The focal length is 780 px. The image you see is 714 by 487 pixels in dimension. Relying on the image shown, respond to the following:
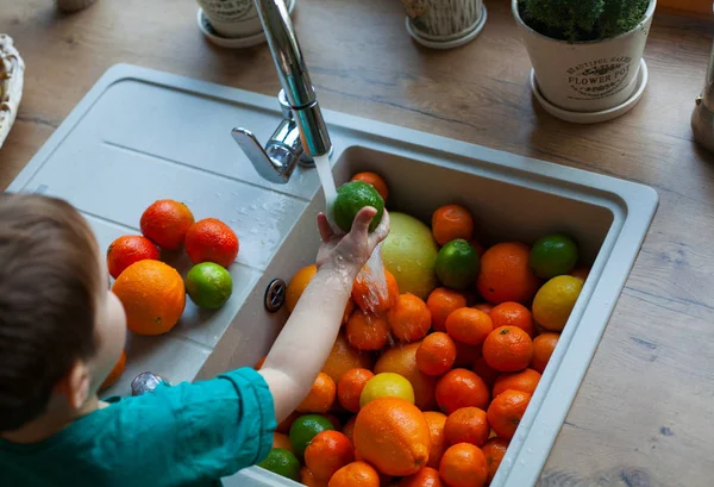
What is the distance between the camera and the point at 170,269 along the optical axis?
3.46ft

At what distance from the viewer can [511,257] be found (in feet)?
3.78

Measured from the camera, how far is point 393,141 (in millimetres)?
1225

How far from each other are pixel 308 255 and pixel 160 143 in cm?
32

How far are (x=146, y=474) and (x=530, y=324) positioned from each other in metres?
0.59

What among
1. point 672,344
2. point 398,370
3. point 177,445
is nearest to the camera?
point 177,445

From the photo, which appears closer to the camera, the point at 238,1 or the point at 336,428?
the point at 336,428

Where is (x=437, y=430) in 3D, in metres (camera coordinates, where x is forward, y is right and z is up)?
(1.03, 0.11, -0.25)

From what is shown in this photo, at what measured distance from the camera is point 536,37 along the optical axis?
3.49ft

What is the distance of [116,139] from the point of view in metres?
1.34

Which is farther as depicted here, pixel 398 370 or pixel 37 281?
pixel 398 370

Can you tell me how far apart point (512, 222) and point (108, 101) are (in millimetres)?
747

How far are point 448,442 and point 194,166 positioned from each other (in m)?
0.59

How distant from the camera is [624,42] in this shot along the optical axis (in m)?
1.04

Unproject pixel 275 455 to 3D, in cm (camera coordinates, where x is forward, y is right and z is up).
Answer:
(104, -11, -28)

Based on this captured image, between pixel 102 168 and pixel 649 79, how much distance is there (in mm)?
883

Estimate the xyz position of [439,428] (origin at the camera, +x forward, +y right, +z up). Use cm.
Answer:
(104, 11, -24)

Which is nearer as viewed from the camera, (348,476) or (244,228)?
(348,476)

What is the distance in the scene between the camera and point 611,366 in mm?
902

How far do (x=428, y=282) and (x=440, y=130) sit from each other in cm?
24

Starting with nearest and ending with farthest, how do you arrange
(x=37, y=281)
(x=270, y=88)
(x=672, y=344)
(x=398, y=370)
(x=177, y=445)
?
1. (x=37, y=281)
2. (x=177, y=445)
3. (x=672, y=344)
4. (x=398, y=370)
5. (x=270, y=88)

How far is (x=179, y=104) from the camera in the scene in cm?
136

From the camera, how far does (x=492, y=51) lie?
1304mm
